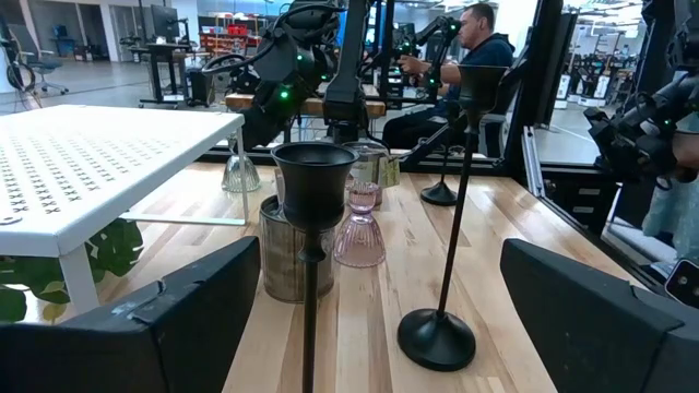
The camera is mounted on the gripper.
Prompt: Is the leafy plant at (115, 246) found on the right side of the jaws from the camera's view?
[A] Yes
[B] No
Response: [B] No

Prompt: find the forward offset of the leafy plant at (115, 246) from the fingertips along the tool axis
[A] 188 millimeters
[B] 399 millimeters
Response: [A] 188 millimeters

Prompt: Please report the up or down distance, in the wrist camera image, between the gripper's pointing line and the black stemmed holder at (435, 336).
[A] up by 158 millimeters
[B] down by 158 millimeters
Response: [B] down by 158 millimeters

Prompt: i need the depth for the black stemmed holder at (435, 336)
[A] 302 millimeters
[B] 631 millimeters
[C] 1318 millimeters
[D] 2754 millimeters
Response: [A] 302 millimeters

Prompt: Is the black stemmed holder at (435, 336) left or right of the gripper, and by how much?
[A] left by 60 millimeters
[B] right by 60 millimeters
Response: [B] right by 60 millimeters

